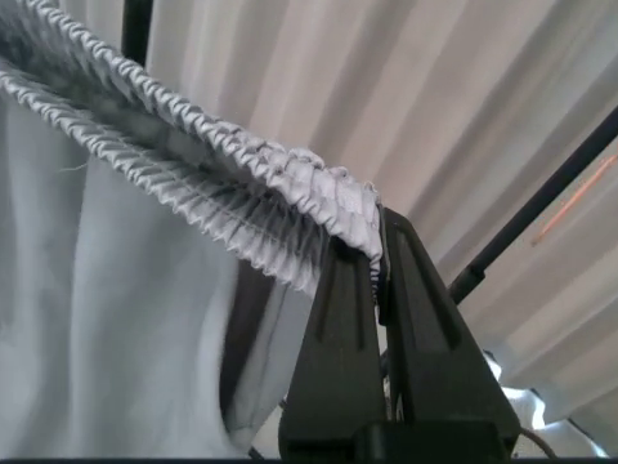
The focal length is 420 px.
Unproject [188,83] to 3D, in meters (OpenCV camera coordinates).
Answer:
(-0.486, -0.604, 1.718)

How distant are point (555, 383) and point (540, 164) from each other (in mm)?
765

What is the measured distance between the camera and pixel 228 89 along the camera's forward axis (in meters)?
1.57

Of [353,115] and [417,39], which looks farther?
[353,115]

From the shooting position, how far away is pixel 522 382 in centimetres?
137.6

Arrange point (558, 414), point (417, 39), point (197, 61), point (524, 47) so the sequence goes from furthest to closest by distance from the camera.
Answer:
point (197, 61) → point (558, 414) → point (417, 39) → point (524, 47)

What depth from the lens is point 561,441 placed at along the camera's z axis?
1.33 m

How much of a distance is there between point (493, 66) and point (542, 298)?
0.72 meters

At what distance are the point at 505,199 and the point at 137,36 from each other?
98.6 cm

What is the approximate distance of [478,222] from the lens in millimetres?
1205

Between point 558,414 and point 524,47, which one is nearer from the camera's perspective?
point 524,47

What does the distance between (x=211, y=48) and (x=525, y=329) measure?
149.4 cm

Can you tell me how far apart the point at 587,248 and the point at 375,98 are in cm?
76.3

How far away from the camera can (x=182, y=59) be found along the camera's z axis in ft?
5.56

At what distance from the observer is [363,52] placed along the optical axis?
1239mm

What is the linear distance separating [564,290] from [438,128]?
62.2 centimetres

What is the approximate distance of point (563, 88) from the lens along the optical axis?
97.2 cm

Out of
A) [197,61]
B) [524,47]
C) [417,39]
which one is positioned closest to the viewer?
[524,47]

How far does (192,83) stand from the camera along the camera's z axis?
5.601 ft

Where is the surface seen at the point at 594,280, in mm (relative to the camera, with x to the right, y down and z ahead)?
(810, 138, 1120)

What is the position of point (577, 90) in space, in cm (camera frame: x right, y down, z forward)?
(65.0, -34.2, 95.8)

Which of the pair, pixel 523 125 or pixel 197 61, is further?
pixel 197 61

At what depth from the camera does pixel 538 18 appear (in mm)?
940
